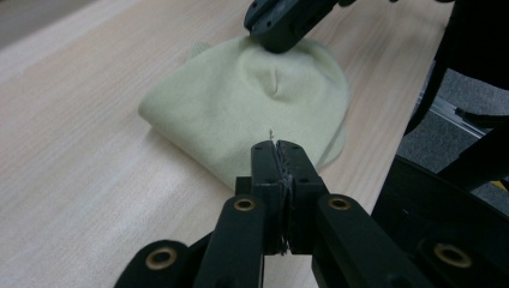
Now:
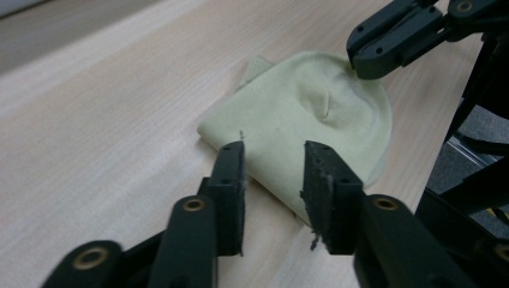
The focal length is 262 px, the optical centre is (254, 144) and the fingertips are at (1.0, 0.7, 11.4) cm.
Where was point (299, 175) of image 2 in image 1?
[245, 158]
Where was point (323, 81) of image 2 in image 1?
[267, 56]
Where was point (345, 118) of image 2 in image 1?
[295, 89]
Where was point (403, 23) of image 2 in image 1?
out of view
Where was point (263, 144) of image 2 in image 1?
[209, 124]
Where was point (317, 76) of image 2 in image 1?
[261, 53]
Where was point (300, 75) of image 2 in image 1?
[246, 54]
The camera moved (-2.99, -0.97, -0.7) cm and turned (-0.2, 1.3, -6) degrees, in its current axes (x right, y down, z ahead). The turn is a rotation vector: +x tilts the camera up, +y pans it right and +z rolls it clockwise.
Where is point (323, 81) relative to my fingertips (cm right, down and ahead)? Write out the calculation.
Match in image 1: (267, 56)
Lens distortion: small
With the camera's turn undone = (267, 56) rotated by (0.2, -1.3, 6) degrees = (270, 57)
Parallax in x = 270 - 323 = -53 px
Pixels from centre = 270 - 254 = 16 px
Depth = (focal length * move right - pixels from centre * move ahead) / parallax = (262 * (-2.99) - 16 * (-0.7)) / (-53) = (-783.38 - (-11.2)) / (-53) = -772.18 / (-53) = 14.6 cm
Right of the camera = (x - centre x) * depth / focal length = (323 - 254) * 14.6 / 262 = 3.8 cm
Down from the camera = (y - centre y) * depth / focal length = (81 - 144) * 14.6 / 262 = -3.5 cm
From the fingertips = (right, down, depth) - fingertips = (3.8, -3.5, 14.6) - (1.0, 0.7, 11.4) = (2.8, -4.2, 3.2) cm
If I closed now, would that point be between the fingertips? no
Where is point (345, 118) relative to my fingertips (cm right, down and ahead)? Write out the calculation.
Match in image 1: (295, 89)
Lens distortion: small
With the camera's turn undone = (295, 89) rotated by (0.2, -1.3, 6) degrees = (295, 93)
Parallax in x = 295 - 345 = -50 px
Pixels from centre = 295 - 254 = 41 px
Depth = (focal length * move right - pixels from centre * move ahead) / parallax = (262 * (-2.99) - 41 * (-0.7)) / (-50) = (-783.38 - (-28.7)) / (-50) = -754.68 / (-50) = 15.1 cm
Right of the camera = (x - centre x) * depth / focal length = (345 - 254) * 15.1 / 262 = 5.2 cm
Down from the camera = (y - centre y) * depth / focal length = (118 - 144) * 15.1 / 262 = -1.5 cm
From the fingertips = (right, down, depth) - fingertips = (5.2, -1.5, 15.1) - (1.0, 0.7, 11.4) = (4.2, -2.2, 3.7) cm
If I closed now, would that point be between the fingertips? no
